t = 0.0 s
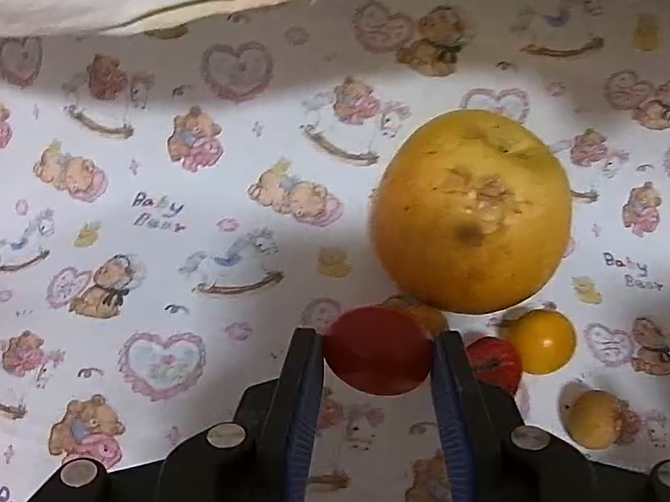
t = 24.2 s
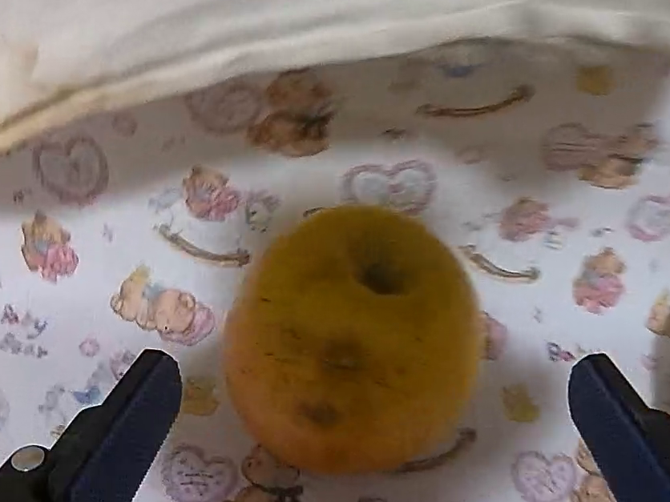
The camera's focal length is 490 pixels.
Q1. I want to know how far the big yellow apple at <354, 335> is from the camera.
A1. About 126 millimetres

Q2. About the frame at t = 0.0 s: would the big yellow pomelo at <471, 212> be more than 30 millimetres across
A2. Yes

